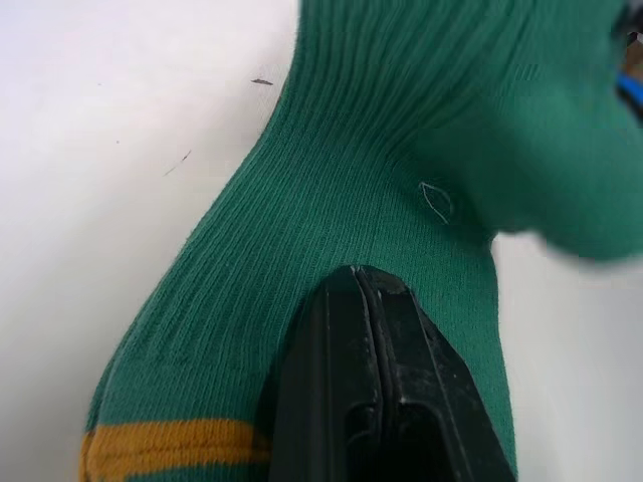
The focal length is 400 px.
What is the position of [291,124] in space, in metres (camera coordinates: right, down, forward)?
(-0.007, -0.029, 0.098)

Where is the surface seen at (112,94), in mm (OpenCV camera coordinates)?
(-71, -49, 132)

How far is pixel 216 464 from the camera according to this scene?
64mm

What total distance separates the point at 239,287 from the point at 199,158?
61mm

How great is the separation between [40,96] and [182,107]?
4.2cm

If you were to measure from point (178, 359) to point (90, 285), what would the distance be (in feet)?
0.130

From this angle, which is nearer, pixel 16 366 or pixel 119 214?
pixel 16 366

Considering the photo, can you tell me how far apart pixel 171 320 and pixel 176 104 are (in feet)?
0.300

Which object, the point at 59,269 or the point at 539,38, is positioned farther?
the point at 59,269

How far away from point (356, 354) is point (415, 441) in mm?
14

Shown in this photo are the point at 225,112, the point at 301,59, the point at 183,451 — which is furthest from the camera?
the point at 225,112

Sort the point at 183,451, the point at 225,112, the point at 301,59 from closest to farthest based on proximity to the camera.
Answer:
the point at 183,451
the point at 301,59
the point at 225,112

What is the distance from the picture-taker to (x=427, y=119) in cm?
9.0

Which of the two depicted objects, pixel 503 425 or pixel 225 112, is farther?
pixel 225 112

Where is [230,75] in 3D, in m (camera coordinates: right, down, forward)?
(-0.035, -0.064, 0.153)

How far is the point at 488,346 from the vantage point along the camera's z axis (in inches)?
4.17

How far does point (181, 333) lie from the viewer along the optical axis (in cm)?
7.2

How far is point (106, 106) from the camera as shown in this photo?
128 mm

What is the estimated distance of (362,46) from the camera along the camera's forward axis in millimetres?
80

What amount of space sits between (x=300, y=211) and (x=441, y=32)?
1.86 inches

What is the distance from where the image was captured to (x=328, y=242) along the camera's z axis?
95 mm

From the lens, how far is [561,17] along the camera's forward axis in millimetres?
70

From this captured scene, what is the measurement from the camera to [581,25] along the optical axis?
7.1 centimetres
